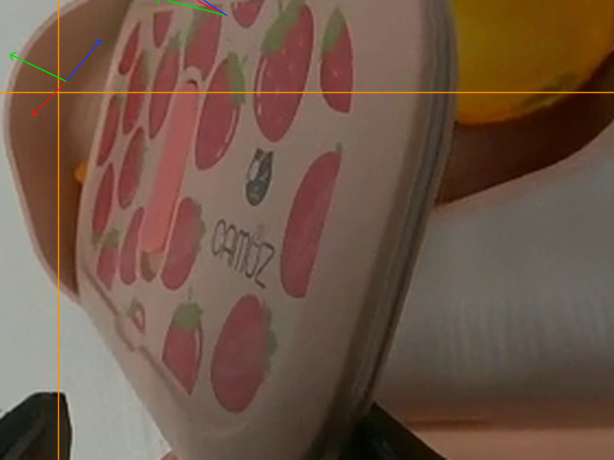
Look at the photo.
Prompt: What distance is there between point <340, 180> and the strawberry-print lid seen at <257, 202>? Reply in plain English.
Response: Going straight from point <340, 180> to the strawberry-print lid seen at <257, 202> covers 2.5 cm.

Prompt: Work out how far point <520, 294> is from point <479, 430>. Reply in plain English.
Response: The vector from point <520, 294> to point <479, 430> has a length of 5.8 cm.

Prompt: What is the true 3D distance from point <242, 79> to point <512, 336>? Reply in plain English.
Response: The distance from point <242, 79> to point <512, 336> is 13.5 cm.

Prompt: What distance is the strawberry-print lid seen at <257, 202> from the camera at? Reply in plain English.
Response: Seen from the camera, the strawberry-print lid seen at <257, 202> lies at a depth of 14.4 cm.

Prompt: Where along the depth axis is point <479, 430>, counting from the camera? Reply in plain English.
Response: The depth of point <479, 430> is 21.4 cm.

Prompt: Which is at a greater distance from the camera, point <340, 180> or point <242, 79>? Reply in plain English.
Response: Checking point <340, 180> against point <242, 79>, the farther from the camera turns out to be point <242, 79>.

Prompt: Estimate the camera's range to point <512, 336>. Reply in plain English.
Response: The camera sees point <512, 336> at a depth of 26.0 cm.

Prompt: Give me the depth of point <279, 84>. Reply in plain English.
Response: Point <279, 84> appears at a camera distance of 14.7 cm.

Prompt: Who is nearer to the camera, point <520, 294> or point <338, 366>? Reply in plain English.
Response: Of point <338, 366> and point <520, 294>, the one nearer the lens is point <338, 366>.

